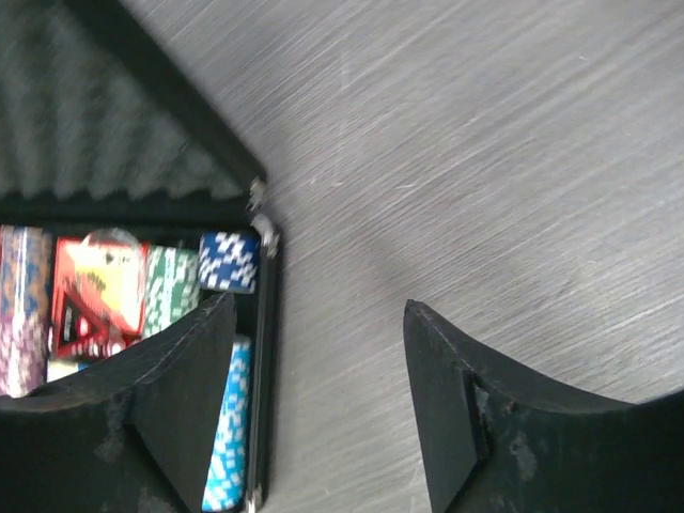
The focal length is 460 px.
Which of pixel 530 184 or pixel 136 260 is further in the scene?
pixel 136 260

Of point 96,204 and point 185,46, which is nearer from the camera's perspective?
point 96,204

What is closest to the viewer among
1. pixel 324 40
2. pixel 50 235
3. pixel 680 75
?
pixel 680 75

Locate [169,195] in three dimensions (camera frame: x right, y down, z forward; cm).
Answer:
(-12.0, -4.3, 31.6)

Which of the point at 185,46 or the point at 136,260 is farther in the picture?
the point at 185,46

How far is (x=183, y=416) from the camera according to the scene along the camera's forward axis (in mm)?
95

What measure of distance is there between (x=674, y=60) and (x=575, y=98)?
54mm

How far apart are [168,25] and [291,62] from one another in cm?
12.1

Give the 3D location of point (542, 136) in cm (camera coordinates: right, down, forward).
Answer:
(12.4, -7.5, 29.1)

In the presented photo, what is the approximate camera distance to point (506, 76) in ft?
0.976

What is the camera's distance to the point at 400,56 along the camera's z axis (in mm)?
317

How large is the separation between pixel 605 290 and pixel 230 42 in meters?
0.317

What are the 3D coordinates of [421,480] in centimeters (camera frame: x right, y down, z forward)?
(5.2, 14.7, 30.4)

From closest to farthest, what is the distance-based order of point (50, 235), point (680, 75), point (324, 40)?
point (680, 75) < point (324, 40) < point (50, 235)

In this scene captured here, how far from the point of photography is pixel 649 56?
0.276 metres

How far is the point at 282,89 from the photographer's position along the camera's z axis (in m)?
0.342

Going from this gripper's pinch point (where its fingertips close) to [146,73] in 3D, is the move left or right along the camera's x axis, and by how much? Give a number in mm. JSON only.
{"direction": "left", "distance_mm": 74}

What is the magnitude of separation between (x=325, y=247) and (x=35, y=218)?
0.233 metres

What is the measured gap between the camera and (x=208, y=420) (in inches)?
4.62

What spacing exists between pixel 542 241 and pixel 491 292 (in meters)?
0.044

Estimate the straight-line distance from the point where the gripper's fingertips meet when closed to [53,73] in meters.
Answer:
0.170

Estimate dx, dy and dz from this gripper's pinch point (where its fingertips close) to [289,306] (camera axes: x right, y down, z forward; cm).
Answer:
(-3.0, 1.9, 18.5)

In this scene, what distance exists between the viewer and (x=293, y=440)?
33.0 cm

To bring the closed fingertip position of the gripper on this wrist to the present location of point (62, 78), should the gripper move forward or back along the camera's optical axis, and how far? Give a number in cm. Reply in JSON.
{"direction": "forward", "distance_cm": 5.9}

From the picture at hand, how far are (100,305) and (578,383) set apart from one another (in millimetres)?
333

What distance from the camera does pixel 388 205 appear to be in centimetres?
31.6

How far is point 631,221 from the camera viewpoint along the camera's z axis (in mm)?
275
